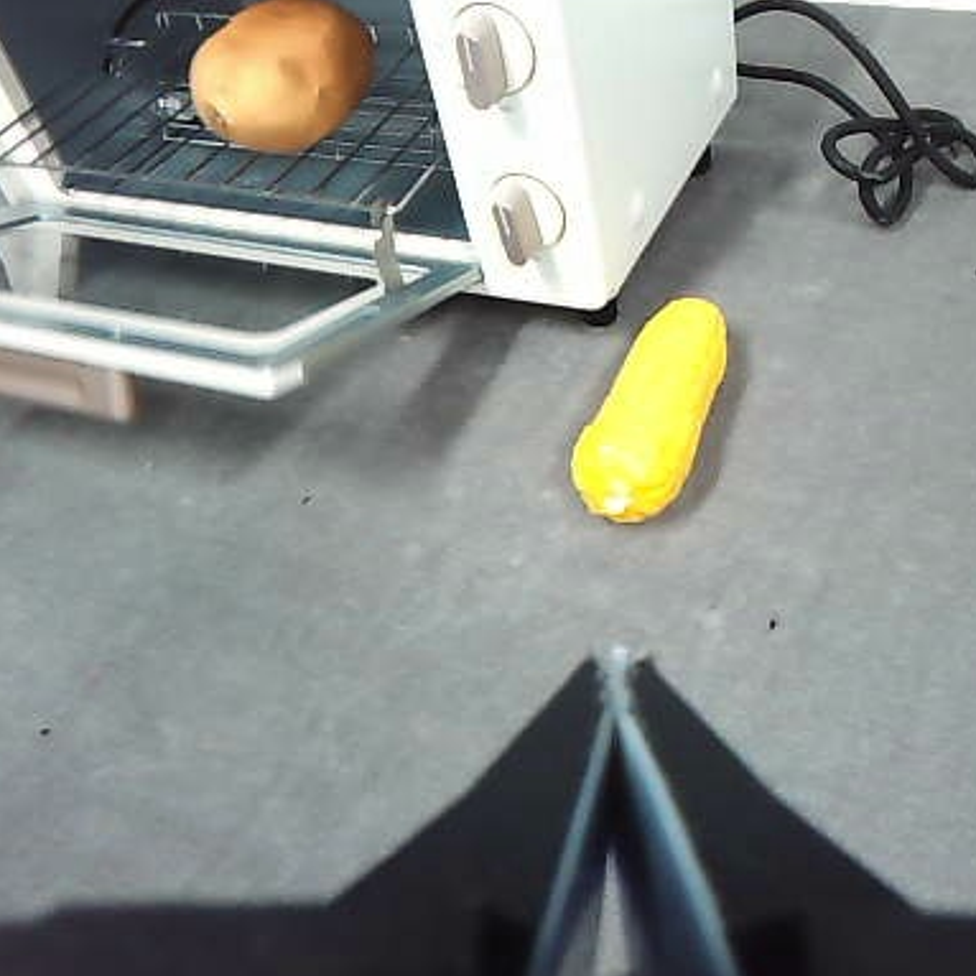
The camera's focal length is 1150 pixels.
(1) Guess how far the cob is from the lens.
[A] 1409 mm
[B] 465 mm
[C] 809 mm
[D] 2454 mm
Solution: B
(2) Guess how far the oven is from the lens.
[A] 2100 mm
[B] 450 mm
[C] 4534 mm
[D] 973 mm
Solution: B
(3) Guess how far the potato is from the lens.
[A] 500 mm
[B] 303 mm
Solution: A
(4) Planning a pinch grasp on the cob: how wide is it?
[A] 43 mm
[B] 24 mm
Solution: A
